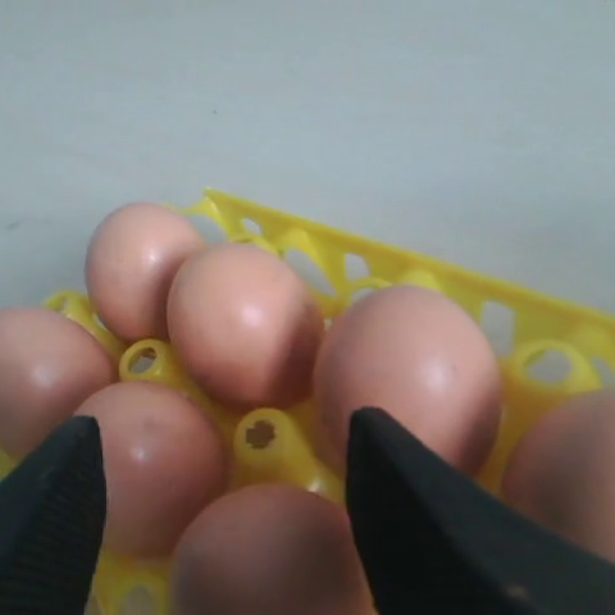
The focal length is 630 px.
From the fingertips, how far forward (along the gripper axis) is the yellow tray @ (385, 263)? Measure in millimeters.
Approx. 83 millimeters.
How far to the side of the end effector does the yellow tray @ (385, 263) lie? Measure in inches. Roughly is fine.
Right 2 inches.
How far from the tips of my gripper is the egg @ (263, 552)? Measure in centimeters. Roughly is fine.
Approx. 2 centimeters.
